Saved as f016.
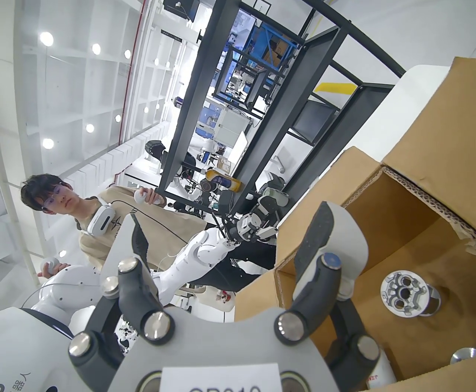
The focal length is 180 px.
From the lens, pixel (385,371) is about 0.21 metres away.
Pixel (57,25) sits 3.03 metres from the camera.
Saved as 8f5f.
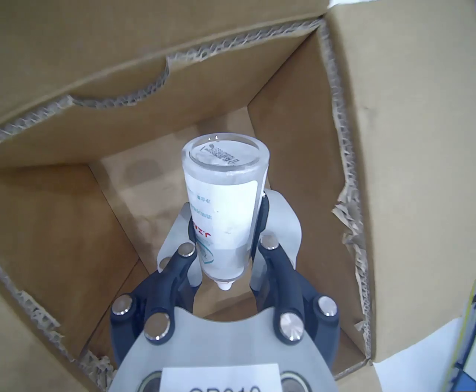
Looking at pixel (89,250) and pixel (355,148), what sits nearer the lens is pixel (355,148).
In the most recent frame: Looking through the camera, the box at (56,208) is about 0.15 metres away.
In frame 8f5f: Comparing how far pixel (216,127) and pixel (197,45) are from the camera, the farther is pixel (216,127).
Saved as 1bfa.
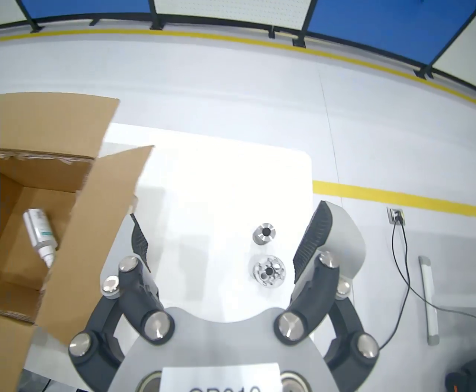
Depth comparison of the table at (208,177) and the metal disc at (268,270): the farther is the table.
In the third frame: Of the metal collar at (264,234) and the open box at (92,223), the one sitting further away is the metal collar.
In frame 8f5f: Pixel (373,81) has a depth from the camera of 0.10 metres.
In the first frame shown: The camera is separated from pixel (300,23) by 2.43 metres.
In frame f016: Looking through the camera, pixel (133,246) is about 0.09 metres away.
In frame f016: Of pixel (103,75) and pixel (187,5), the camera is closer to pixel (187,5).
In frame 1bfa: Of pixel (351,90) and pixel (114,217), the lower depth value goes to pixel (114,217).
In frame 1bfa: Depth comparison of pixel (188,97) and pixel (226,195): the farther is pixel (188,97).
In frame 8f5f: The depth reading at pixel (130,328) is 0.06 metres.
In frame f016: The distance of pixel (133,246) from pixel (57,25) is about 5.62 metres.
